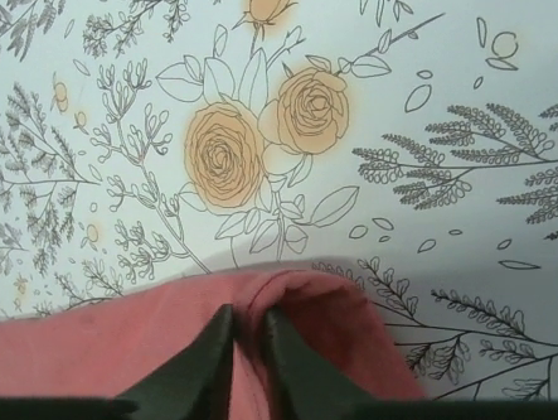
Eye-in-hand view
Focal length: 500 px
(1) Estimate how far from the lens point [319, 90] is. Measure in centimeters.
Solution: around 15.4cm
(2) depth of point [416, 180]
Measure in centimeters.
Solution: around 14.0cm
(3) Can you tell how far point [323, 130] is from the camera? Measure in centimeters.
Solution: around 15.6cm
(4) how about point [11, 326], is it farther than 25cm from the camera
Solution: yes
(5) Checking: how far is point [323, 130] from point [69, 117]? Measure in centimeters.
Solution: around 14.0cm
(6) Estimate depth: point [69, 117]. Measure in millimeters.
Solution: around 235mm
